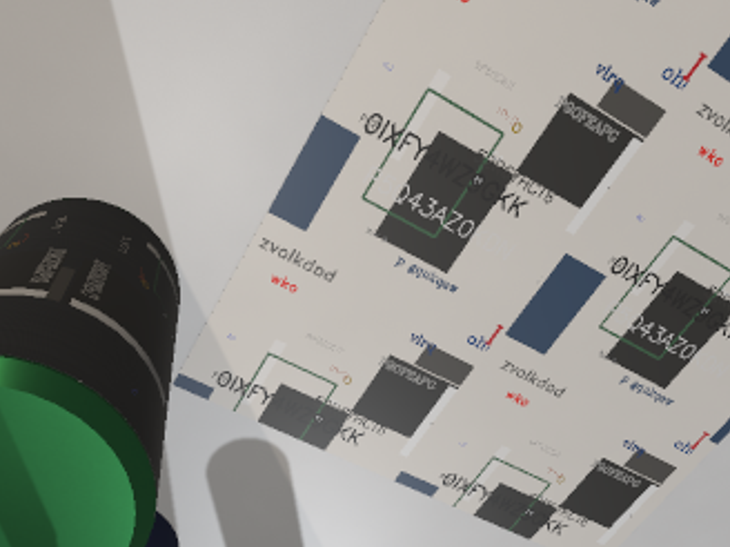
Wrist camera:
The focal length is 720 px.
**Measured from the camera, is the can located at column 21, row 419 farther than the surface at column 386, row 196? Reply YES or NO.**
NO

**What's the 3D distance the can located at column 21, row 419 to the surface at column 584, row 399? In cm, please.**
22.8 cm

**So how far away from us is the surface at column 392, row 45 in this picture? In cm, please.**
23.7 cm

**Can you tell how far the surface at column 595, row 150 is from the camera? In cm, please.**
26.2 cm

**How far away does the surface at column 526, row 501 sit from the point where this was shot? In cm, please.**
31.1 cm

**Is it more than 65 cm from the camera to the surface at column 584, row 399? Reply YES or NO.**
NO

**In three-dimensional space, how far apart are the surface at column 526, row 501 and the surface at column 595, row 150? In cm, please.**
14.5 cm

